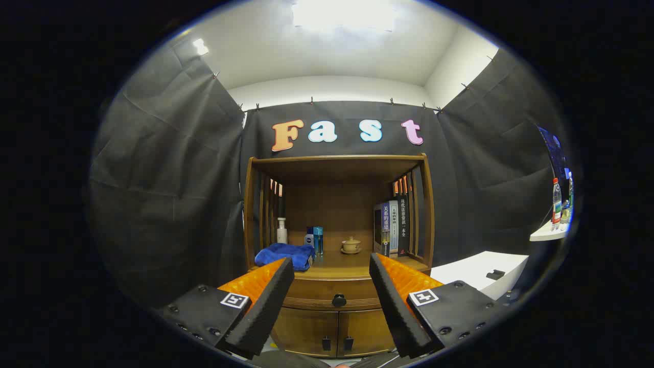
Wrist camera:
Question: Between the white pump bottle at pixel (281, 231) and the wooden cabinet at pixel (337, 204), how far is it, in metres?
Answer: 0.309

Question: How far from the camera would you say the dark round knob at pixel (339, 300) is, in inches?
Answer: 13.8

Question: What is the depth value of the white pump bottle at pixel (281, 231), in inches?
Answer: 26.7

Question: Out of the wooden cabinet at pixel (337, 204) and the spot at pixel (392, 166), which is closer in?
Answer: spot at pixel (392, 166)

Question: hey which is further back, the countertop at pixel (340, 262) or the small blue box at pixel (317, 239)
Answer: small blue box

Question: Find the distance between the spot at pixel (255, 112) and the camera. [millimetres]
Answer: 1495

